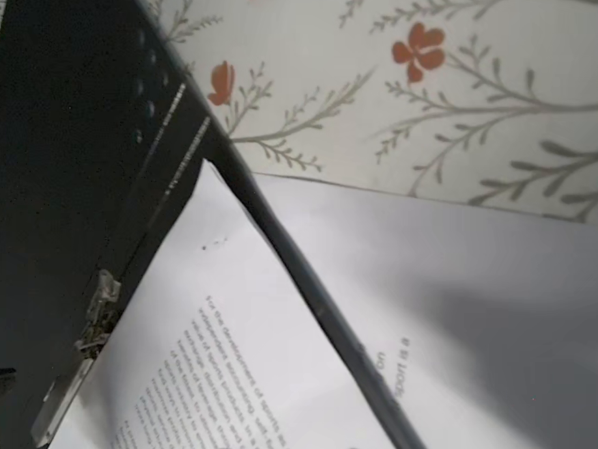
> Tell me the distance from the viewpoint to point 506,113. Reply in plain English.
It's about 106 millimeters away.
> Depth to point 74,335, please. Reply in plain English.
249 millimeters.
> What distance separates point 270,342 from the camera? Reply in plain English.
I'd estimate 153 millimeters.
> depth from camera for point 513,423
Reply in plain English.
About 104 millimeters.
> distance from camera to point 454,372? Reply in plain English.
That's 113 millimeters.
